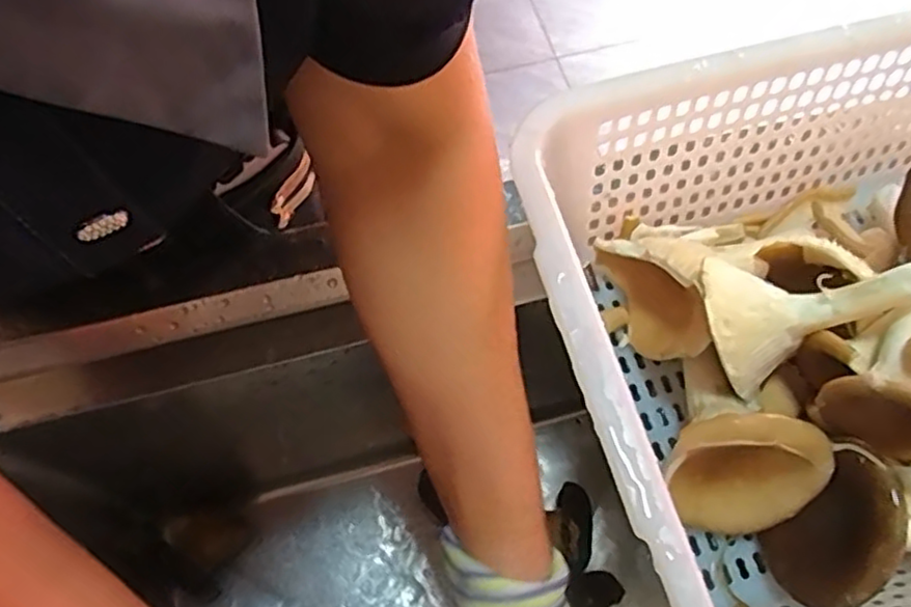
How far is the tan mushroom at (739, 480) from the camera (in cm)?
34.6
